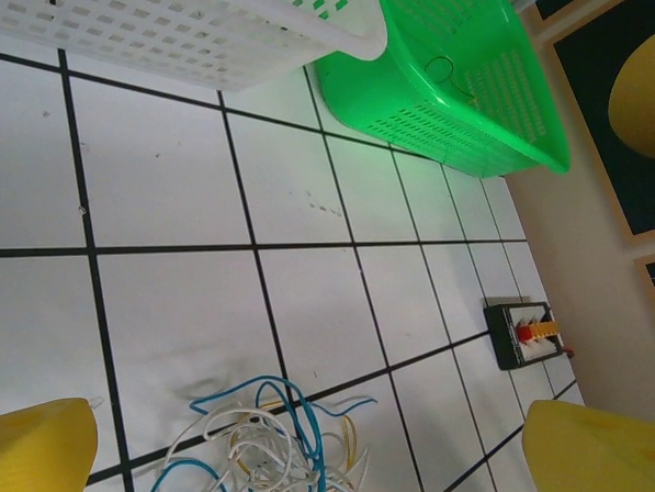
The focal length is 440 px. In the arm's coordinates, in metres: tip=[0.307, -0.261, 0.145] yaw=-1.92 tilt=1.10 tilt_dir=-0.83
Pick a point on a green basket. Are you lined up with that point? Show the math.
Green basket: pixel (477, 114)
Going straight down, the gripper lands at: (93, 445)
Offset right in the picture ≈ 0.205 m
Offset up in the picture ≈ 0.244 m
Picture right, in the arm's axes = (cos(yaw), sin(yaw)) = (cos(-1.92), sin(-1.92)) = (-0.342, -0.940)
Picture up, in the arm's axes = (-sin(yaw), cos(yaw)) = (0.940, -0.342)
Move = offset right · picture right + offset up · picture up = 0.205 · (-0.342, -0.940) + 0.244 · (0.940, -0.342) = (0.159, -0.276) m
Goal = tip + move = (0.307, -0.261) + (0.159, -0.276) = (0.466, -0.537) m
Distance to move = √(0.159² + (-0.276)²) = 0.319 m
Lined up (within 0.02 m)? 0.319 ≥ 0.02, so no
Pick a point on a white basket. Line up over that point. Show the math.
White basket: pixel (224, 43)
Going straight down, the gripper lands at: (93, 445)
Offset right in the picture ≈ 0.003 m
Offset up in the picture ≈ 0.191 m
Picture right, in the arm's axes = (cos(yaw), sin(yaw)) = (cos(-1.92), sin(-1.92)) = (-0.342, -0.940)
Picture up, in the arm's axes = (-sin(yaw), cos(yaw)) = (0.940, -0.342)
Move = offset right · picture right + offset up · picture up = 0.003 · (-0.342, -0.940) + 0.191 · (0.940, -0.342) = (0.179, -0.068) m
Goal = tip + move = (0.307, -0.261) + (0.179, -0.068) = (0.486, -0.329) m
Distance to move = √(0.179² + (-0.068)²) = 0.191 m
Lined up before moving (within 0.02 m)? 0.191 ≥ 0.02, so no
